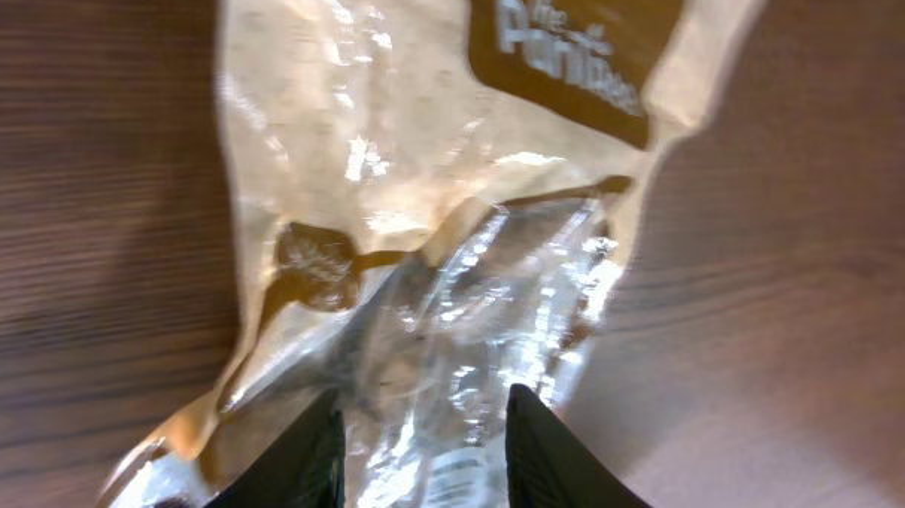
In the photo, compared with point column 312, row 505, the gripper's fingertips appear higher.
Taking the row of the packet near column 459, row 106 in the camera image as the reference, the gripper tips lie below it.
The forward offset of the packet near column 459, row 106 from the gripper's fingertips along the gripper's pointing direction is 3.6 cm.
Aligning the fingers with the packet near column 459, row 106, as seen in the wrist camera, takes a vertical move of 5.2 cm up.
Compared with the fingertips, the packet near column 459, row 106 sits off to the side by 0.7 cm right.
